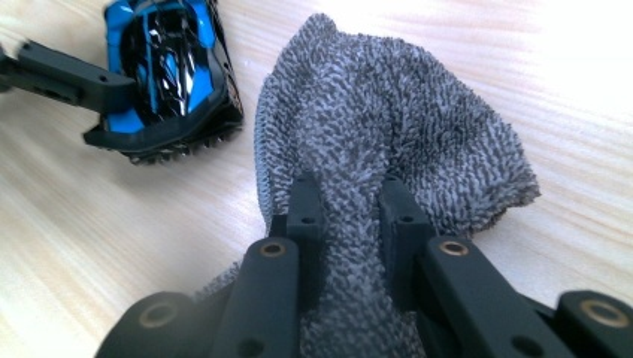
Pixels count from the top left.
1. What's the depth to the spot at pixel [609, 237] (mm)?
roughly 123 mm
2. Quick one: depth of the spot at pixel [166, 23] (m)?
roughly 0.170 m
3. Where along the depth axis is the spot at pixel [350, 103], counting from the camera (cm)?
roughly 9.5 cm
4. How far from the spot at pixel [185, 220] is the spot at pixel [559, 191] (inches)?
roughly 6.5 in
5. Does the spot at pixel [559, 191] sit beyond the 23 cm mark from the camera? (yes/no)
no
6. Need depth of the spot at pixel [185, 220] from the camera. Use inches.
roughly 6.1 in
